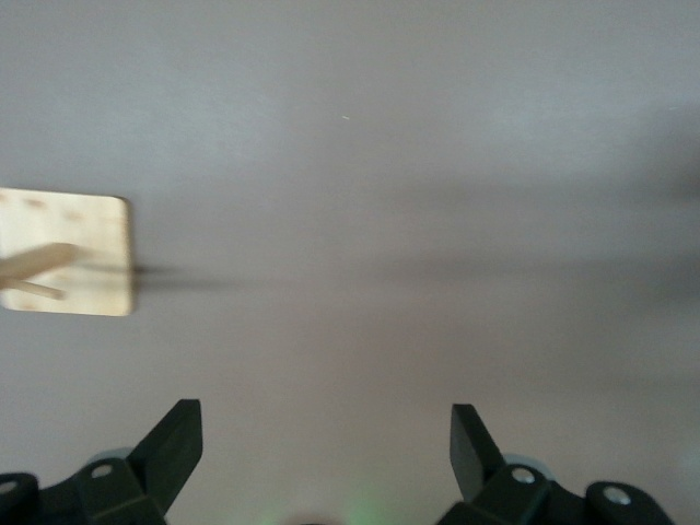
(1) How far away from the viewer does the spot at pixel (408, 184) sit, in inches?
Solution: 22.0 inches.
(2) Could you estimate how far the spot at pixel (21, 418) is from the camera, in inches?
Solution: 23.8 inches.
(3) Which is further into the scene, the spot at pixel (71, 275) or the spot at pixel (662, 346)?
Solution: The spot at pixel (662, 346).
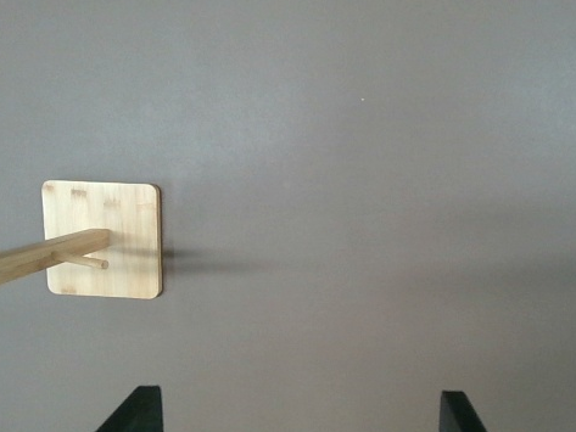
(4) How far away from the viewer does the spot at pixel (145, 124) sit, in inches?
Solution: 25.9 inches.
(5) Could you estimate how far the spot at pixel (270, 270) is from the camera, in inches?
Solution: 25.9 inches.
